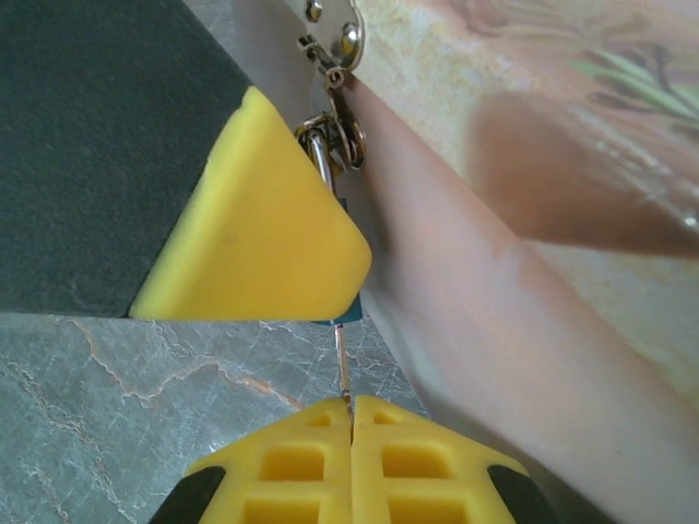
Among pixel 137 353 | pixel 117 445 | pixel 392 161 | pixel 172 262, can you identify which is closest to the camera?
pixel 172 262

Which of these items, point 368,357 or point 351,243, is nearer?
point 351,243

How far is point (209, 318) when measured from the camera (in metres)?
0.060

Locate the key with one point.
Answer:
(342, 366)

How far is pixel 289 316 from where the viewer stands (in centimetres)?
7.3

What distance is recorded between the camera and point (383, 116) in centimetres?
7.5

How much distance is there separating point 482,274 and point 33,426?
0.291 m

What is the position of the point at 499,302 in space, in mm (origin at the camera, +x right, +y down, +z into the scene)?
(21, 6, 61)

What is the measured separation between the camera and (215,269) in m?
0.058

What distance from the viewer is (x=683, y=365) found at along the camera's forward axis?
0.135 feet

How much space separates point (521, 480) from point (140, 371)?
231mm

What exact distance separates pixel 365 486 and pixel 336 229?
4.0 cm

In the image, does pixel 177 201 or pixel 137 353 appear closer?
pixel 177 201

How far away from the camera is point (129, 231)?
54 millimetres

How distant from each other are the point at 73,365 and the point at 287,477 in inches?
9.58

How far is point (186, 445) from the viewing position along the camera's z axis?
0.209 m

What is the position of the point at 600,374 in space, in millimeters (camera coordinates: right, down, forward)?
(29, 14, 49)

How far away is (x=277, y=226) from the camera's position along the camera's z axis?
6.4 centimetres
